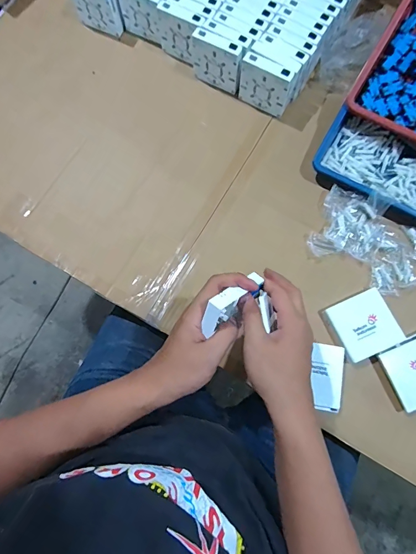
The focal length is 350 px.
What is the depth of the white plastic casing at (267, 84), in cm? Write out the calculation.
Opposite edges: (240, 70), (291, 94)
Actual size ≈ 9.5 cm
Size in pixels = √((291 - 240)² + (94 - 70)²) = 56 px
Distance = focal length · actual size / size in pixels = 350 · 9.5 / 56 = 59.4 cm
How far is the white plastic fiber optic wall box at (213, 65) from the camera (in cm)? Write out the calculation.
Opposite edges: (197, 27), (234, 95)
Actual size ≈ 13.2 cm
Size in pixels = √((234 - 197)² + (95 - 27)²) = 77 px
Distance = focal length · actual size / size in pixels = 350 · 13.2 / 77 = 60.0 cm
